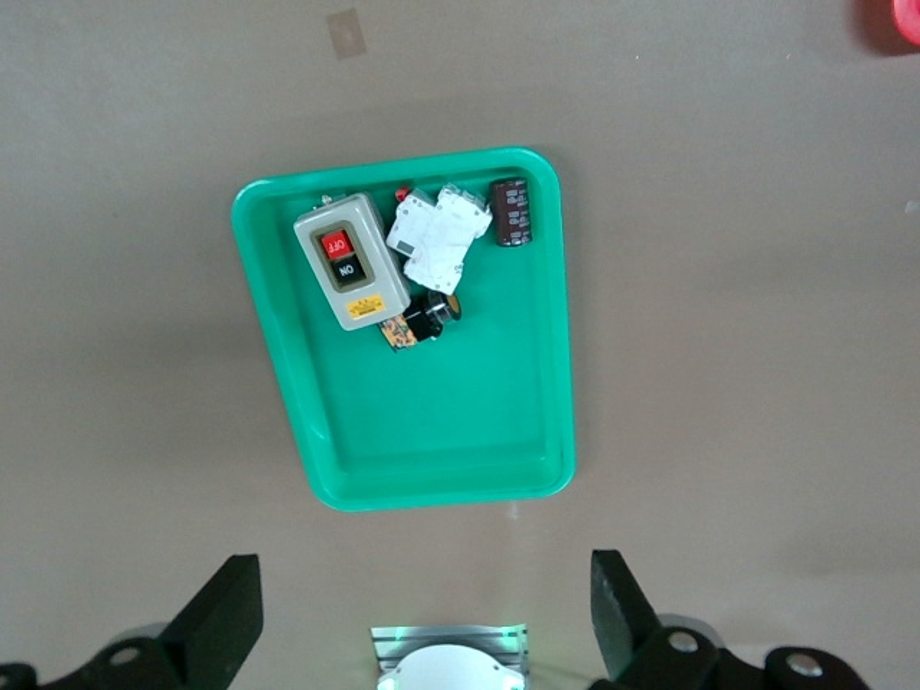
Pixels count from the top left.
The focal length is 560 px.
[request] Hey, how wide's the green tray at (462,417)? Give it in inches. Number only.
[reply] 10.3
